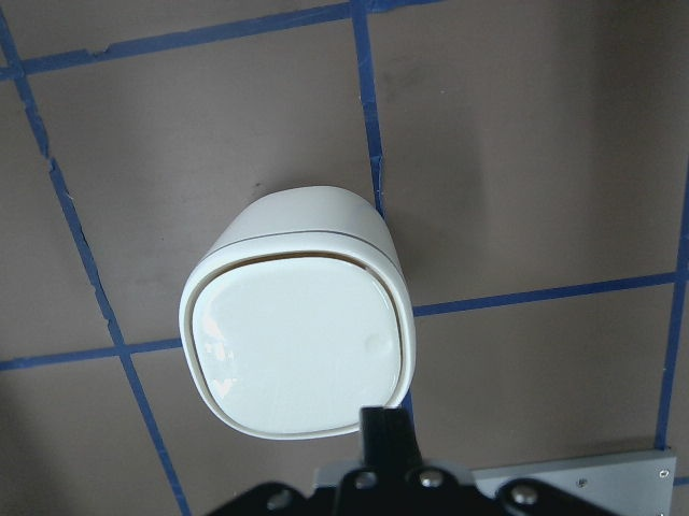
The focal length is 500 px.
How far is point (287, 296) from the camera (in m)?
0.264
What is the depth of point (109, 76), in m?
0.349
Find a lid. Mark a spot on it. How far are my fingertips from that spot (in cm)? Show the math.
Where the fingertips would meet: pixel (384, 441), depth ≈ 16.0 cm
Lid: pixel (295, 333), depth ≈ 27.3 cm
Forward = object depth - fingertip depth = 27.3 - 16.0 = 11.3 cm
Right of the fingertips ≈ -4.1 cm
Down from the fingertips ≈ -1.6 cm
Distance = √(forward² + right² + down²) = √(11.3² + (-4.1)² + (-1.6)²) = 12.1 cm
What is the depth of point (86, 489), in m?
0.510
